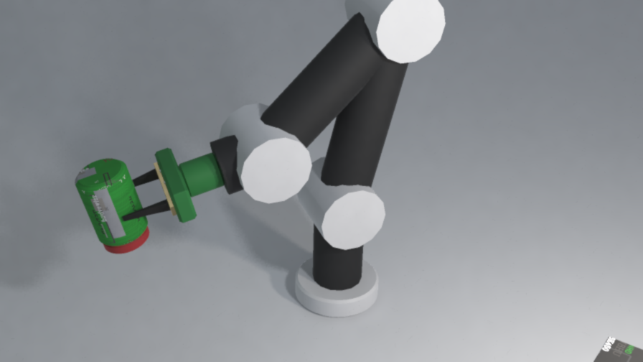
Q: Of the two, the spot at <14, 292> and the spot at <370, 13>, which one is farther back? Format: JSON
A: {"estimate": "spot at <14, 292>"}
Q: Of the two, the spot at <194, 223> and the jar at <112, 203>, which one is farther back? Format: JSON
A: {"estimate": "spot at <194, 223>"}
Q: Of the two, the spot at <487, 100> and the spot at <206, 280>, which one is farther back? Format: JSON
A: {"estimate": "spot at <487, 100>"}
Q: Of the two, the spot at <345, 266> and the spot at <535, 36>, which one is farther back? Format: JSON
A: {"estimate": "spot at <535, 36>"}
